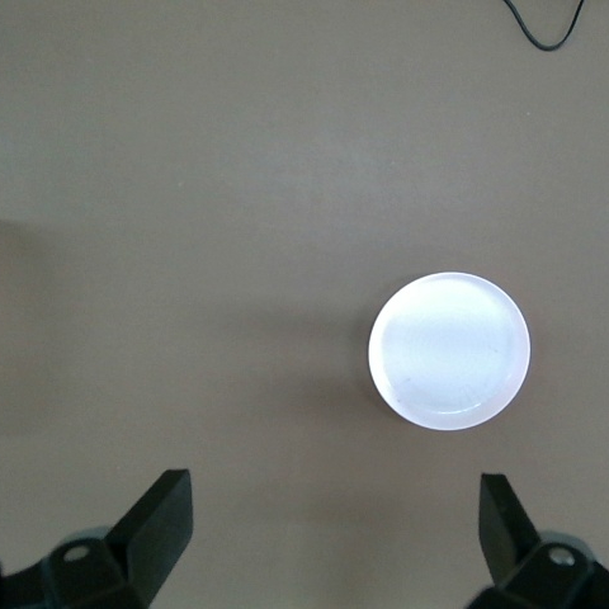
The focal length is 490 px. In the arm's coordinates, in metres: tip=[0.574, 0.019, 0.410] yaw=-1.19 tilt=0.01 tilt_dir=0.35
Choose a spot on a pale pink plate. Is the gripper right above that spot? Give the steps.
Pale pink plate: pixel (448, 352)
Going straight down, the gripper lands at: (359, 320)
Error right in the image ≈ 0.103 m
Error up in the image ≈ -0.038 m
Image right, in the arm's axes = (cos(yaw), sin(yaw)) = (cos(-1.19), sin(-1.19)) = (0.372, -0.928)
Image up, in the arm's axes = (-sin(yaw), cos(yaw)) = (0.928, 0.372)
Move = error right · image right + error up · image up = 0.103 · (0.372, -0.928) + (-0.038) · (0.928, 0.372) = (0.003, -0.110) m
New position = tip + move = (0.574, 0.019) + (0.003, -0.110) = (0.577, -0.091) m
Distance to move = √(0.003² + (-0.110)²) = 0.110 m
Lined up (within 0.02 m)? 0.110 ≥ 0.02, so no
